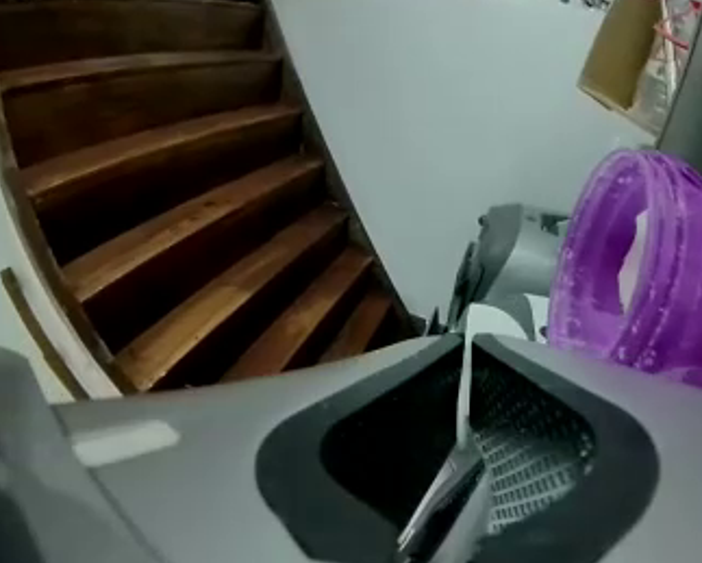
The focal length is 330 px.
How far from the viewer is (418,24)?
3.551 feet

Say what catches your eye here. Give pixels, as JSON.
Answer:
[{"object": "handle", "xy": [464, 396]}]

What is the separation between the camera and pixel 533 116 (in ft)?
3.449

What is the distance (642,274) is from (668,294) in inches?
0.60

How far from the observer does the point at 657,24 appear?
0.429 meters

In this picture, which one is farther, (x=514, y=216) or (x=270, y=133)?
(x=270, y=133)

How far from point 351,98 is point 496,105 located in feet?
2.217

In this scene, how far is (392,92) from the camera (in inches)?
50.49

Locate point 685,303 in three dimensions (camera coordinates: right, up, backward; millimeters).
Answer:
(144, -22, -102)

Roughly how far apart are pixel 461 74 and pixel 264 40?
0.991 meters

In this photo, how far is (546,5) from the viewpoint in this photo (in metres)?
0.811

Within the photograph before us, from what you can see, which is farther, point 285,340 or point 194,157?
point 285,340

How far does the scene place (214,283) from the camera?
1.216 m

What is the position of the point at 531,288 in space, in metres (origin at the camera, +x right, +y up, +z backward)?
(0.545, -0.045, -0.936)

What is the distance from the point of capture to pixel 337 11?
120.8 centimetres

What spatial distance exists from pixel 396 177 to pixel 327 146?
38.4cm

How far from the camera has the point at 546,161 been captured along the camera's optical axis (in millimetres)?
1121

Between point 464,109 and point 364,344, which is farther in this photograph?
point 364,344
